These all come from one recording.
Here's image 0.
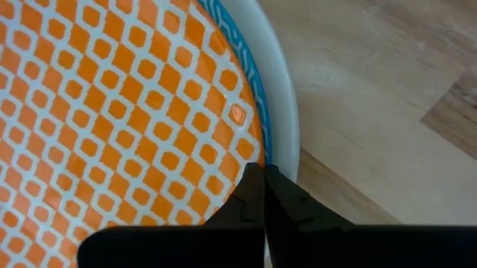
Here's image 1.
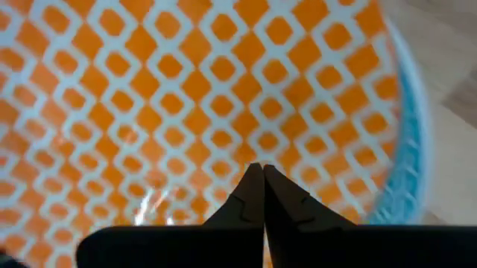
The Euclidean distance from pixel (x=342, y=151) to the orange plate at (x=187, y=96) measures 9.1 cm.
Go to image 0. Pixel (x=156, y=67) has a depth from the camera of 12.8 cm.
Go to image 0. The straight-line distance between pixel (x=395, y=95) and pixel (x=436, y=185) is 4.9 cm.
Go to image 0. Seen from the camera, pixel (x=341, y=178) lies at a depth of 13.0 cm.
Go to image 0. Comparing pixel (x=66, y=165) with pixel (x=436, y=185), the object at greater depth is pixel (x=66, y=165).
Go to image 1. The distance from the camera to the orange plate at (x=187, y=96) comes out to 13.4 cm.
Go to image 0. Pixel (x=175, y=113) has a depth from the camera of 13.0 cm.
